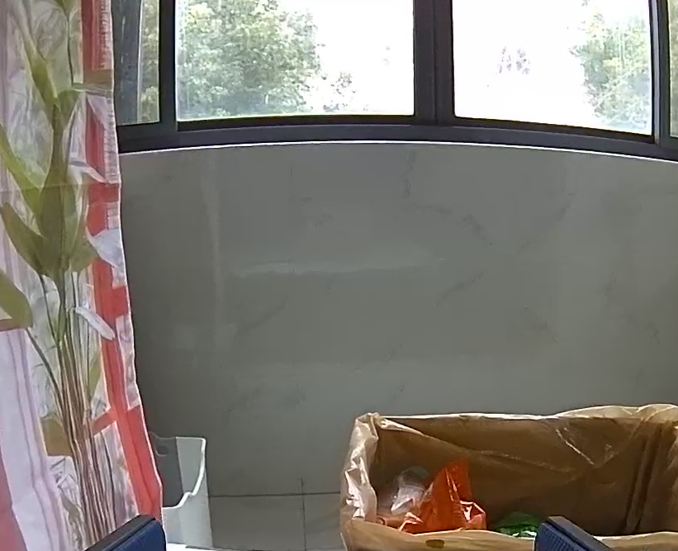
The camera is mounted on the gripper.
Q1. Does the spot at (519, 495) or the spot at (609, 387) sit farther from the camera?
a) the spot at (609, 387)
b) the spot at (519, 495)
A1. a) the spot at (609, 387)

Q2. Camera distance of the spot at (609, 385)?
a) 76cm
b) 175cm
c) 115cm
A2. b) 175cm

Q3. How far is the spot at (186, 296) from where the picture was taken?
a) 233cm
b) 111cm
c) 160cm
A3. c) 160cm

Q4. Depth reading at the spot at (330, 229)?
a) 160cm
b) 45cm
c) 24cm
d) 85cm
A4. a) 160cm

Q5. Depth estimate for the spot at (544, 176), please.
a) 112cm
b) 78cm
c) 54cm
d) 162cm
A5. d) 162cm

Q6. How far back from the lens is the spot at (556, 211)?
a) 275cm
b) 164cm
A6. b) 164cm

